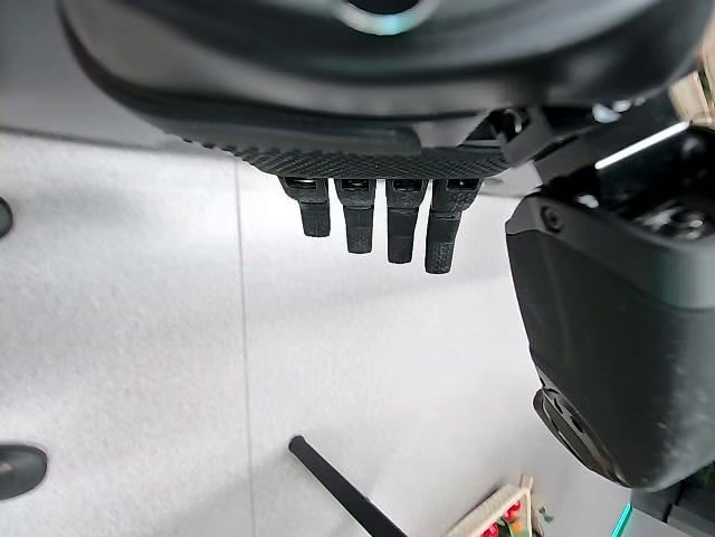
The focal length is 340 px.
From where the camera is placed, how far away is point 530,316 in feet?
0.270

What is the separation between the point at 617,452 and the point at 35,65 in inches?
13.63

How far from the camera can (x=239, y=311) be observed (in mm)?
541

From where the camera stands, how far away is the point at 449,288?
886mm

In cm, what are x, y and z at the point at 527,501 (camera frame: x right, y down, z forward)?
(54.8, 79.7, 121.9)

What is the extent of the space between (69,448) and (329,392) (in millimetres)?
387

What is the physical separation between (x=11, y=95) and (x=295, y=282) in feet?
1.316

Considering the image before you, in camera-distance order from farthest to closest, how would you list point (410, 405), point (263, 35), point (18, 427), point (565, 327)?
point (410, 405), point (18, 427), point (565, 327), point (263, 35)

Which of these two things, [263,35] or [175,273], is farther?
[175,273]

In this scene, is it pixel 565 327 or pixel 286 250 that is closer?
pixel 565 327

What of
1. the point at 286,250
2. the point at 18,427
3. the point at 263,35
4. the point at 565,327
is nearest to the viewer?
the point at 263,35

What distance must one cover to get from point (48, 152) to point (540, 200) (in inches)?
20.73

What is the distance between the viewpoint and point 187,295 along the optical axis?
49.0cm

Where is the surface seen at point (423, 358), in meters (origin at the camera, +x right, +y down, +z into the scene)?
(0.122, 0.197, 0.852)

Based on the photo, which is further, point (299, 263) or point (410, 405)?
point (410, 405)

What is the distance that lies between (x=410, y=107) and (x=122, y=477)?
618 millimetres

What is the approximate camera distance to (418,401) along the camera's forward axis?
0.858 metres

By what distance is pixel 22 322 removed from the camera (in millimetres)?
383

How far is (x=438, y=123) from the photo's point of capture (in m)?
0.056

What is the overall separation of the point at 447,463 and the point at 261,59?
1.109 metres

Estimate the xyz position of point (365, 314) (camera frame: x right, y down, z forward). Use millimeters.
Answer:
(-20, 73, 712)

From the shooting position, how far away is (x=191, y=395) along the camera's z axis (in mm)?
510

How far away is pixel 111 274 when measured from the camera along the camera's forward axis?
1.414ft
